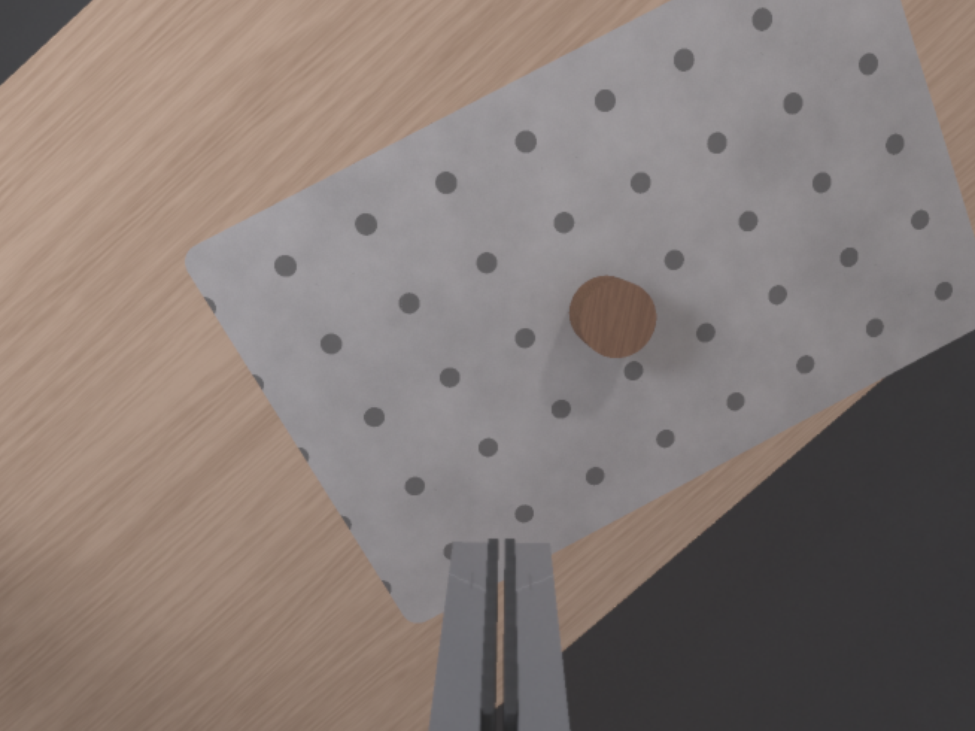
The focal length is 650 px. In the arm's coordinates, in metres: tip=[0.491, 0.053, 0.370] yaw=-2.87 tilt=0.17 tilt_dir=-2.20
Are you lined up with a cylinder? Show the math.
Cylinder: pixel (613, 317)
Where the gripper would land: (436, 286)
Error right in the image ≈ 0.109 m
Error up in the image ≈ -0.015 m
Image right, in the arm's axes = (cos(yaw), sin(yaw)) = (cos(-2.87), sin(-2.87)) = (-0.963, -0.268)
Image up, in the arm's axes = (-sin(yaw), cos(yaw)) = (0.268, -0.963)
Move = error right × image right + error up × image up = 0.109 × (-0.963, -0.268) + (-0.015) × (0.268, -0.963) = (-0.109, -0.015) m
Goal = tip + move = (0.491, 0.053) + (-0.109, -0.015) = (0.382, 0.038) m
Length of the move = √((-0.109)² + (-0.015)²) = 0.110 m
Lined up (within 0.02 m)? 0.110 ≥ 0.02, so no
